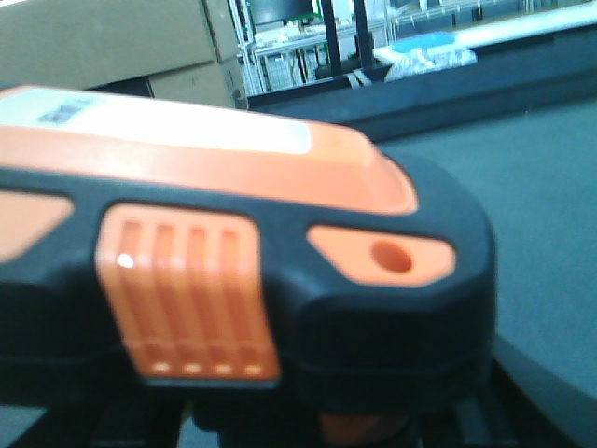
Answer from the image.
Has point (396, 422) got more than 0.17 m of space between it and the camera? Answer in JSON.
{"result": false}
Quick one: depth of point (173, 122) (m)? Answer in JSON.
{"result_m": 0.08}
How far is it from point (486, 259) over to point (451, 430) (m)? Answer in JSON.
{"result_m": 0.03}
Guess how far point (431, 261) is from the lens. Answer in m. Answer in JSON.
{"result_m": 0.06}
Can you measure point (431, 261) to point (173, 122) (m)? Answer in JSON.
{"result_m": 0.05}
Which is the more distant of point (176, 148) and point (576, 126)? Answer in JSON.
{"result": "point (576, 126)"}
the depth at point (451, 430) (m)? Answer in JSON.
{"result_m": 0.08}
